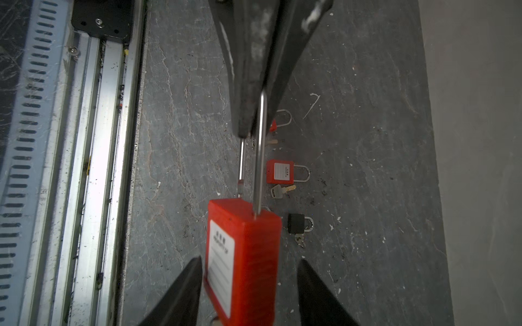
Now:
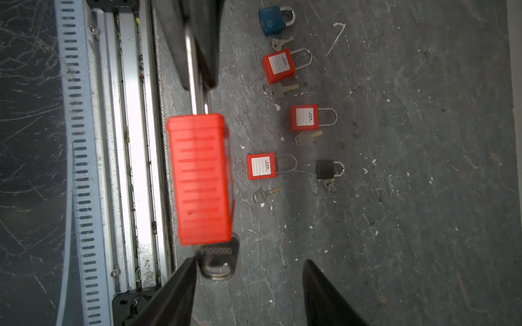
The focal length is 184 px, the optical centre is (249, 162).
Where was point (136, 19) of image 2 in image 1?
[125, 50]
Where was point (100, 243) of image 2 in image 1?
[16, 303]
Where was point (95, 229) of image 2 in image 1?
[12, 284]
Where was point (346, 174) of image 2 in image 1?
[314, 230]
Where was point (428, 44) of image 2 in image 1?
[380, 123]
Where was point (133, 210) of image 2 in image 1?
[75, 258]
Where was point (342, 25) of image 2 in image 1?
[317, 96]
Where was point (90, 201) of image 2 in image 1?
[16, 245]
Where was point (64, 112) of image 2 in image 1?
[8, 131]
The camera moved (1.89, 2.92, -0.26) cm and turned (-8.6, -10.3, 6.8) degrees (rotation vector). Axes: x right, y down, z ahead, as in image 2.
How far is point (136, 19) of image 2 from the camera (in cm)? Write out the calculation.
In image 1: (125, 50)
Lens distortion: small, but non-square pixels can throw off triangulation
Depth by eye ≈ 29.8 cm
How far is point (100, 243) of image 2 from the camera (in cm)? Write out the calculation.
In image 1: (16, 303)
Lens distortion: small, but non-square pixels can throw off triangulation
Depth by eye ≈ 28.3 cm
